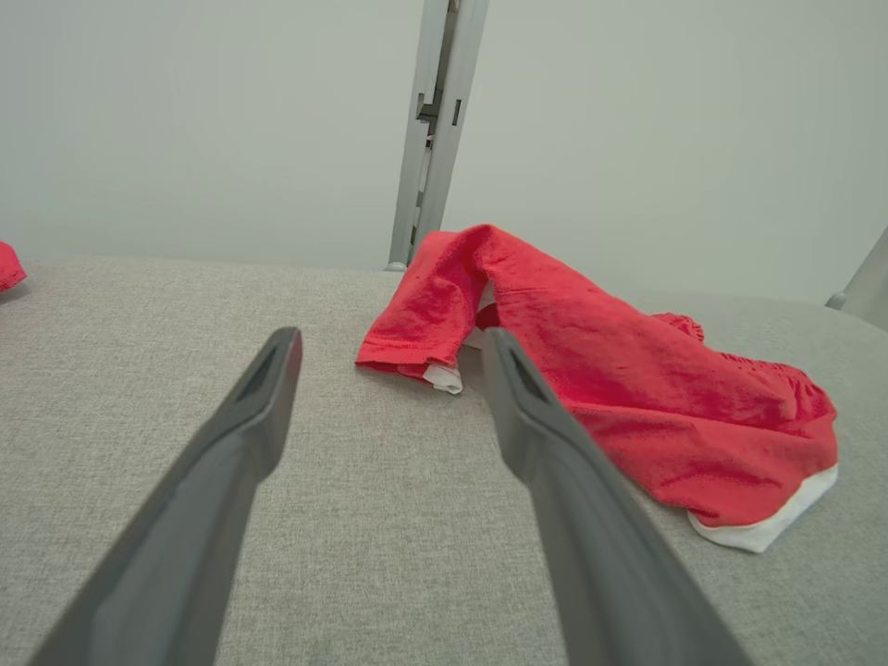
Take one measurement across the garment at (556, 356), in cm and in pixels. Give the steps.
Physical span ≈ 26.5 cm
Endpoints: (402, 279), (825, 490)
Span in pixels = √((825 − 402)² + (490 − 279)²) = 473 px
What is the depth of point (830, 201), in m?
0.800
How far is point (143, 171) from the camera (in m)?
0.623
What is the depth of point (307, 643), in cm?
16.5
